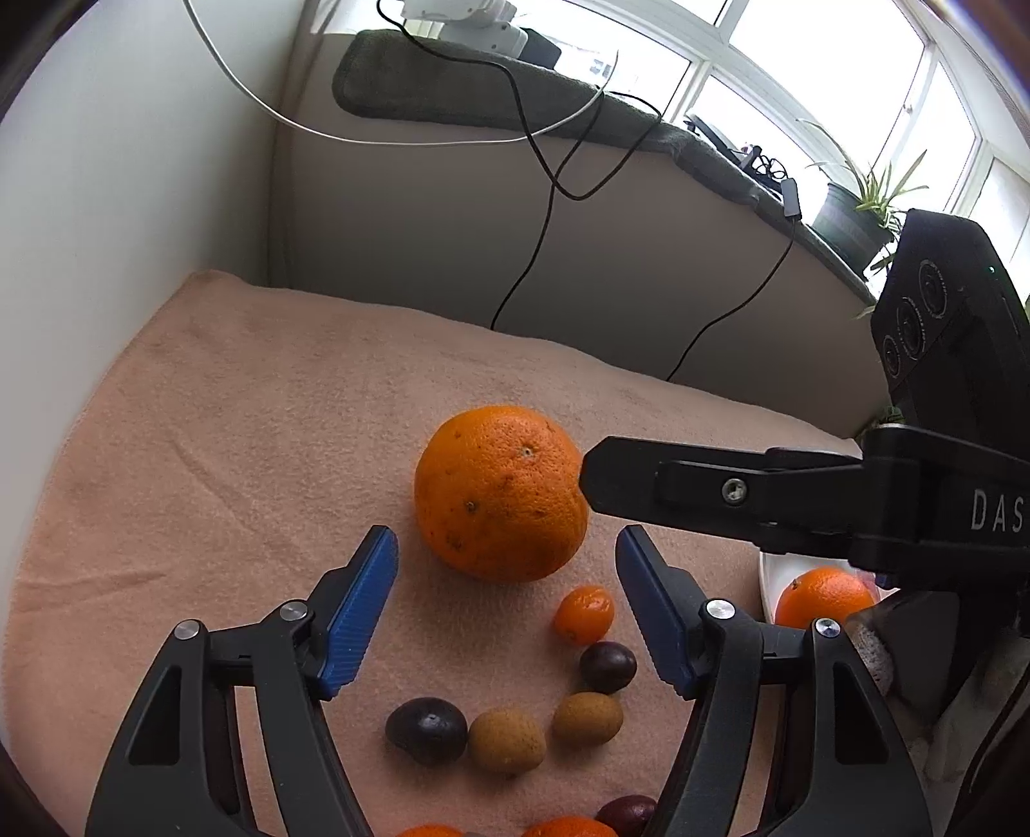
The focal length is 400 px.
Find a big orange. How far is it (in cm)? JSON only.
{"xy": [499, 501], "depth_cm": 13.3}
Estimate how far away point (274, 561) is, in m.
0.132
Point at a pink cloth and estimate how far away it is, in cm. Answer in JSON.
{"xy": [259, 425], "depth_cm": 16.5}
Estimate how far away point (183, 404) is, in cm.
15.2
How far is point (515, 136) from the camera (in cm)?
27.3
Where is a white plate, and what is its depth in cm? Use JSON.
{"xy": [777, 570], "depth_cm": 20.9}
